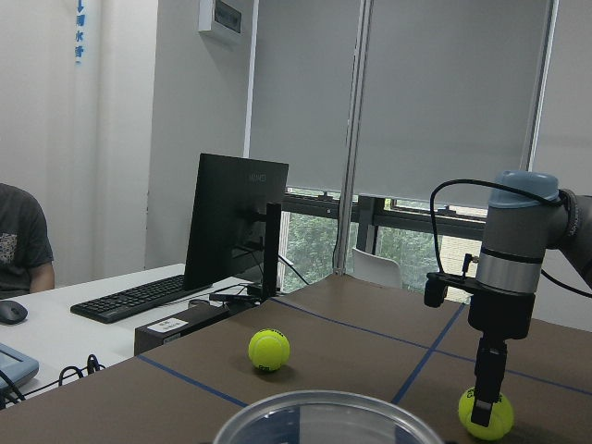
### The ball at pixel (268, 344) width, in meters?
Somewhere near 0.068 m.

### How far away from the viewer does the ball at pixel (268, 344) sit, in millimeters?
The ball at pixel (268, 344) sits about 693 mm away.

